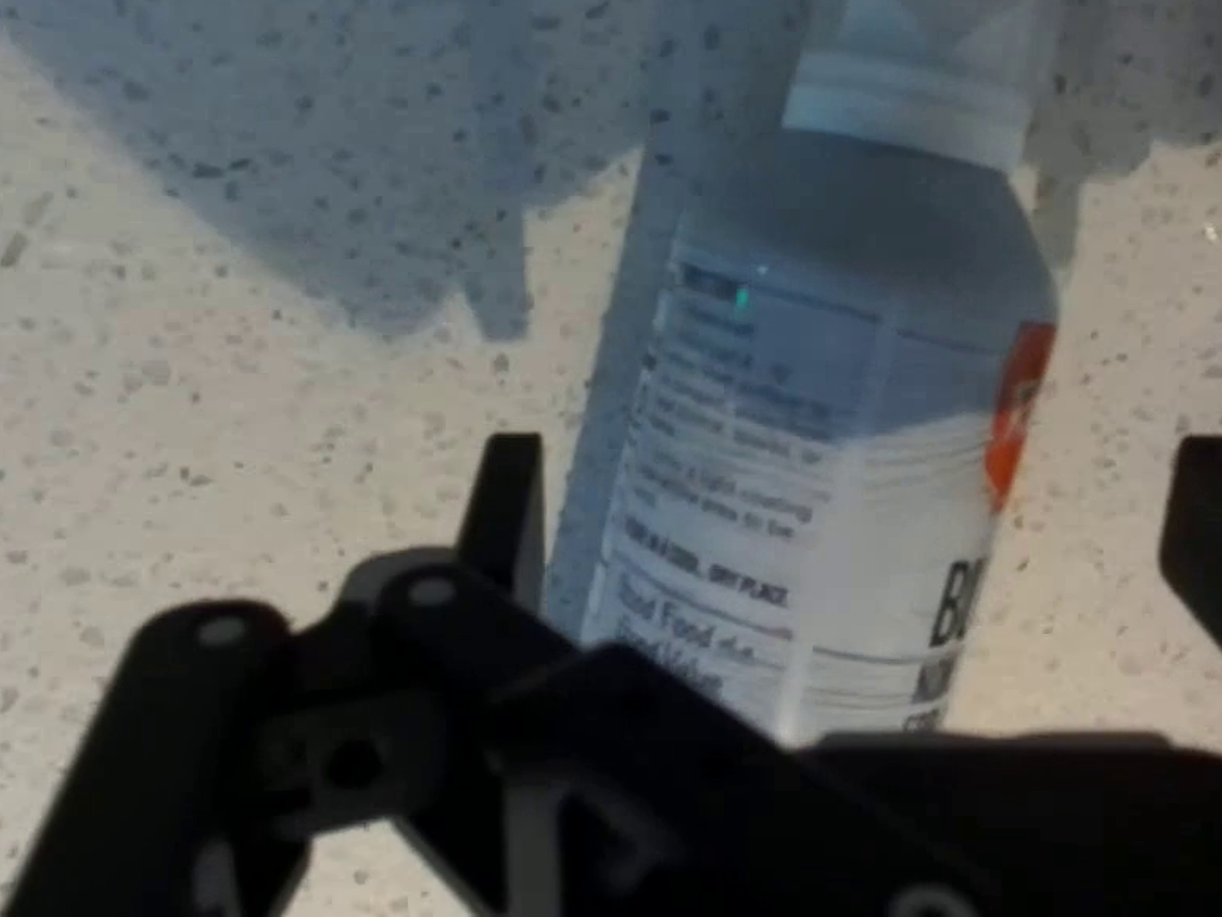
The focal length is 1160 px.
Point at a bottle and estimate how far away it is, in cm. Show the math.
Pixel: (857, 302)
Endpoints: (667, 270), (1041, 377)
Apparent size = sqrt((1041 - 667)^2 + (377 - 270)^2) = 389 px
Physical size ≈ 5.2 cm
Distance from the camera = focal length * physical size / apparent size = 1160 * 5.2 / 389 = 15.5 cm
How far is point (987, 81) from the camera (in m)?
0.159
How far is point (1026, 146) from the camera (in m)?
0.205
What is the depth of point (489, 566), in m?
0.125
